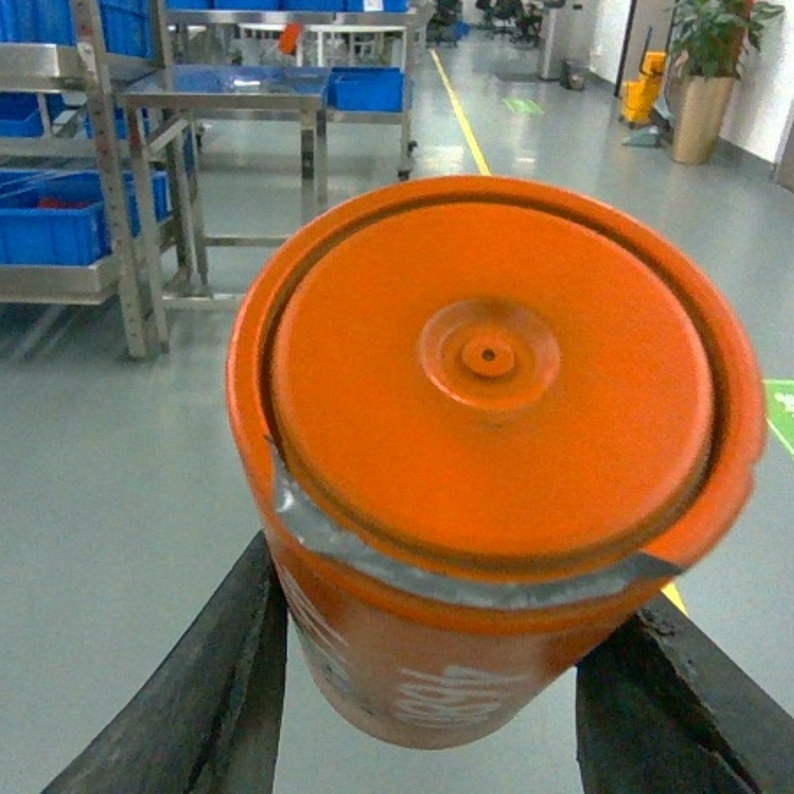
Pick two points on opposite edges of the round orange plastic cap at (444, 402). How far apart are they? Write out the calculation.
Physical span ≈ 4.7 cm
Opposite edges: (300, 229), (625, 618)
Apparent span = √((625 − 300)² + (618 − 229)²) = 507 px
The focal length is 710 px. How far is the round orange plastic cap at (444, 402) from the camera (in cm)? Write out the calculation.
Depth = focal length × physical span / apparent span = 710 × 4.7 / 507 = 6.6 cm
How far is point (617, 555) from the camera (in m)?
0.06
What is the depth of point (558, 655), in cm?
6.9
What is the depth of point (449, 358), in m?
0.07
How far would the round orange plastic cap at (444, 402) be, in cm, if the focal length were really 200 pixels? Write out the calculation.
Depth = focal length × physical span / apparent span = 200 × 4.7 / 507 = 1.9 cm
